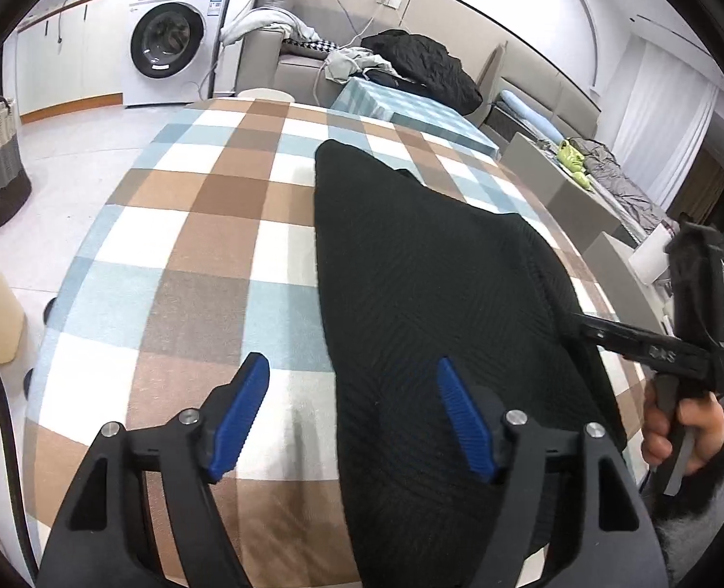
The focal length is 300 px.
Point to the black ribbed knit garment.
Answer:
(433, 286)

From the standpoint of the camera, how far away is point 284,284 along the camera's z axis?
0.216 m

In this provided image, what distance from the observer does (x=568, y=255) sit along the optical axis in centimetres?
45.6

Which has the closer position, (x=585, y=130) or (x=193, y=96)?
(x=193, y=96)

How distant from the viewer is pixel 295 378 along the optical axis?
6.93 inches

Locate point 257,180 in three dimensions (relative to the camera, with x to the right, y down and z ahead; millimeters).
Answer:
(-112, -122, 285)

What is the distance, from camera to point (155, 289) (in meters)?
0.173

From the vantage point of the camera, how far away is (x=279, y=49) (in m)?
1.145

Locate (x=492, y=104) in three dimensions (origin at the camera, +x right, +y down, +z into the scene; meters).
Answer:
(1.278, -1.803, 2.193)

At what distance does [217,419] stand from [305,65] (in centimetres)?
175.9

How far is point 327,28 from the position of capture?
143.6cm

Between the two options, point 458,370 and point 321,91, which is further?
point 321,91

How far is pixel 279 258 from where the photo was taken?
0.231 metres

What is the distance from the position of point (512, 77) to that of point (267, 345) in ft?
10.416

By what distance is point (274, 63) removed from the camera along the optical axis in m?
1.204

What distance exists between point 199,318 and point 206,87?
6.575 feet

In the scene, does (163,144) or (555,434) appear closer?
(555,434)

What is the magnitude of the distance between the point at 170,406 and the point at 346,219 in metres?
0.196
